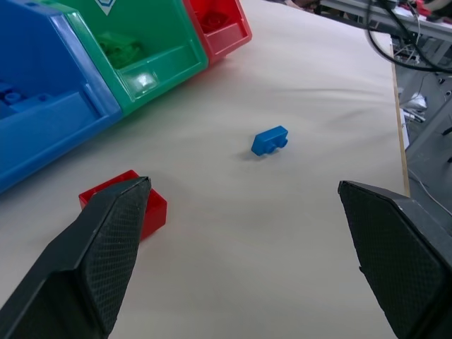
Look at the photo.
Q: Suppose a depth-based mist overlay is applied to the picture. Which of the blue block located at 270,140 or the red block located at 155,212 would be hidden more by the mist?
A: the blue block
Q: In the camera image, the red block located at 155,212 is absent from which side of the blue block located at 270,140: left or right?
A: right
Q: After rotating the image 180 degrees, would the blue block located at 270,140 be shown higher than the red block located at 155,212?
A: no
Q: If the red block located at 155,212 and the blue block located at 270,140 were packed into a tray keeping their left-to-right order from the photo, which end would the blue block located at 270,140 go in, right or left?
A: right
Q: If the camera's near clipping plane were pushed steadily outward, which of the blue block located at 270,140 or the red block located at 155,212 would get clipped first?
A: the red block
